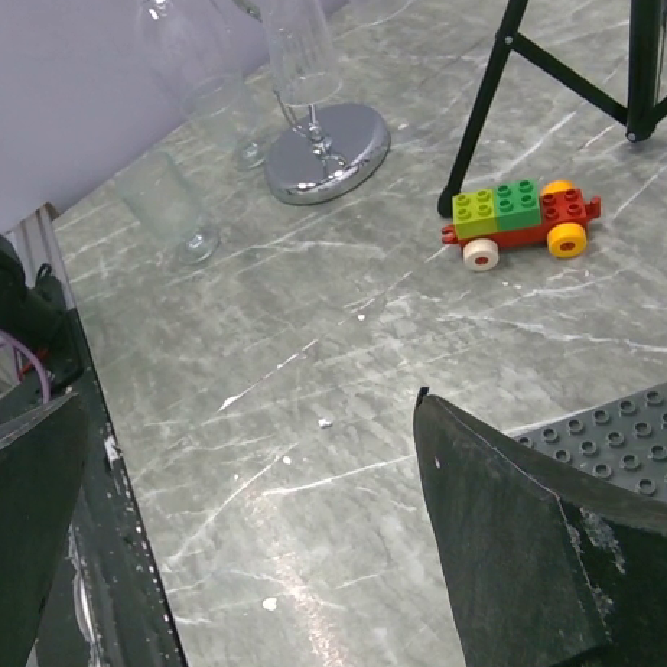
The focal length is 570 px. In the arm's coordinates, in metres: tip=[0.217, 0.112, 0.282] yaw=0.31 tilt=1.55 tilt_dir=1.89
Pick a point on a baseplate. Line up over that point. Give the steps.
Baseplate: at (633, 441)
Where the gripper would land: (446, 621)
Offset right in the picture ≈ 0.130 m
Offset up in the picture ≈ 0.085 m
Picture right, in the arm's axes = (cos(yaw), sin(yaw)) = (cos(0.31), sin(0.31)) = (0.952, 0.305)
Picture up, in the arm's axes = (-sin(yaw), cos(yaw)) = (-0.305, 0.952)
Move = offset right * picture right + offset up * picture up = 0.130 * (0.952, 0.305) + 0.085 * (-0.305, 0.952) = (0.098, 0.121) m
Goal = tip + move = (0.217, 0.112) + (0.098, 0.121) = (0.315, 0.233) m
Length of the move = sqrt(0.098^2 + 0.121^2) = 0.156 m
Lined up already (within 0.02 m)? 0.156 >= 0.02, so no
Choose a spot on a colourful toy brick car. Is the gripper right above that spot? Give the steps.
Colourful toy brick car: at (511, 215)
Where the gripper would land: (446, 621)
Offset right in the picture ≈ 0.108 m
Offset up in the picture ≈ 0.270 m
Picture right, in the arm's axes = (cos(yaw), sin(yaw)) = (cos(0.31), sin(0.31)) = (0.952, 0.305)
Picture up, in the arm's axes = (-sin(yaw), cos(yaw)) = (-0.305, 0.952)
Move = offset right * picture right + offset up * picture up = 0.108 * (0.952, 0.305) + 0.270 * (-0.305, 0.952) = (0.020, 0.290) m
Goal = tip + move = (0.217, 0.112) + (0.020, 0.290) = (0.237, 0.402) m
Length of the move = sqrt(0.020^2 + 0.290^2) = 0.291 m
Lined up (within 0.02 m)? 0.291 >= 0.02, so no
